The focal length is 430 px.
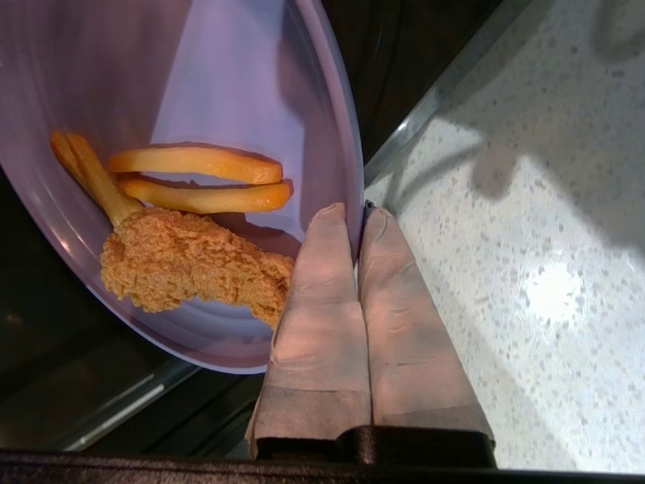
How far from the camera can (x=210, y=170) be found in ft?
0.53

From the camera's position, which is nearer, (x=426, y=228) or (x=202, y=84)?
(x=202, y=84)

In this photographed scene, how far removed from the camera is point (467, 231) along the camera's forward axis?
0.21 meters

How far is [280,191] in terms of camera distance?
0.15 meters

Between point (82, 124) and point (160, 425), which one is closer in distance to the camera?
point (82, 124)

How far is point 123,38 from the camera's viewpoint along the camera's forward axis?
16.6 centimetres

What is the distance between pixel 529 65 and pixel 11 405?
313 millimetres

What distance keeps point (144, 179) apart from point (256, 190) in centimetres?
5.4

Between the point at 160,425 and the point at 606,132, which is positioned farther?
the point at 160,425

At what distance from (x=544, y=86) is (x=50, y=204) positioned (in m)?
0.22

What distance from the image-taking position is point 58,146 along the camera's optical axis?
0.599 feet

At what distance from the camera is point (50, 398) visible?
9.92 inches

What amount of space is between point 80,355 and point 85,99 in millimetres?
162

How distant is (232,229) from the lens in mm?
170

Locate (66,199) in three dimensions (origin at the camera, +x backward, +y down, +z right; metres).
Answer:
(-0.199, -0.020, -0.120)

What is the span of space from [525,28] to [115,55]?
0.16m

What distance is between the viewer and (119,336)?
276 millimetres

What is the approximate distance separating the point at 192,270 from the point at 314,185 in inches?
2.11

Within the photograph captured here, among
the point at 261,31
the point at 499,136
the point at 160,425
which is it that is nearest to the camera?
the point at 261,31

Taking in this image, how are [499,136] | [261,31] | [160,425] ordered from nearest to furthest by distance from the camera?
[261,31], [499,136], [160,425]

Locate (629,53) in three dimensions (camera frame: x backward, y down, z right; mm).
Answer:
(-149, -64, 104)

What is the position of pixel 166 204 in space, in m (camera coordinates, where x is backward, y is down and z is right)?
(-0.170, -0.015, -0.062)

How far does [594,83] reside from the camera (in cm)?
15.8
